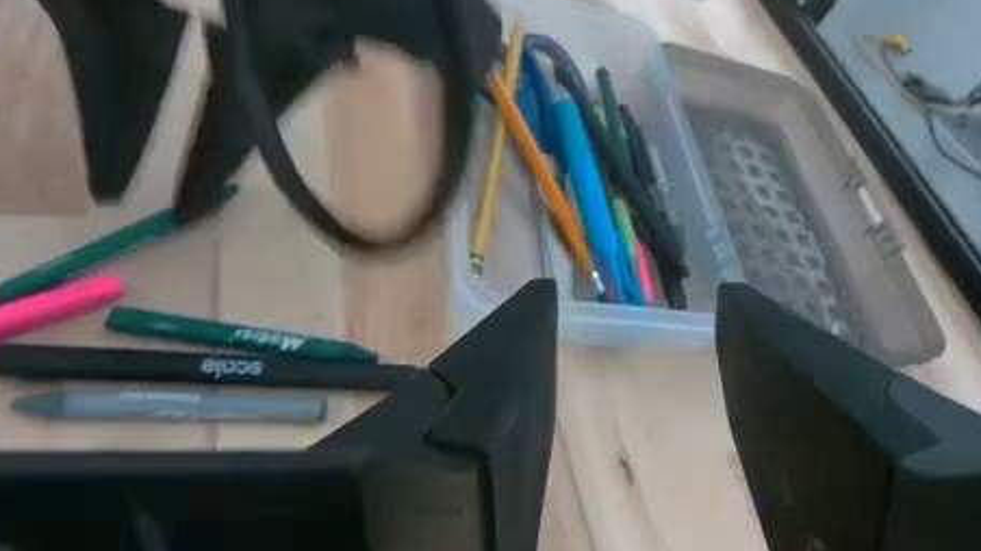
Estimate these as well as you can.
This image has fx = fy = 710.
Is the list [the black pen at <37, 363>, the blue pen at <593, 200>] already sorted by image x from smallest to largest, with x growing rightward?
Yes

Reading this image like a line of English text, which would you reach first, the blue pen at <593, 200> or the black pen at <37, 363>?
The black pen

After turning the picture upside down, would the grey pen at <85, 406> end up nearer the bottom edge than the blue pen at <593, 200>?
No

